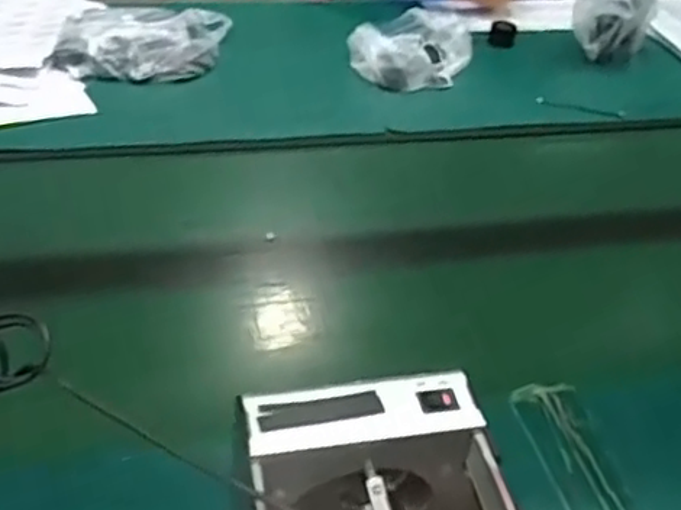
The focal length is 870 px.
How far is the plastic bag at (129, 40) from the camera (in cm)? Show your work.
Endpoints: (54, 46), (220, 46)
Real size ≈ 21.2 cm
Size in the image = 220 - 54 = 166 px
Distance = focal length × real size / size in the image = 870 × 21.2 / 166 = 111.1 cm
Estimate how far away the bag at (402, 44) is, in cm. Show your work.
Endpoints: (348, 49), (472, 49)
Real size ≈ 17.4 cm
Size in the image = 472 - 348 = 124 px
Distance = focal length × real size / size in the image = 870 × 17.4 / 124 = 122.1 cm
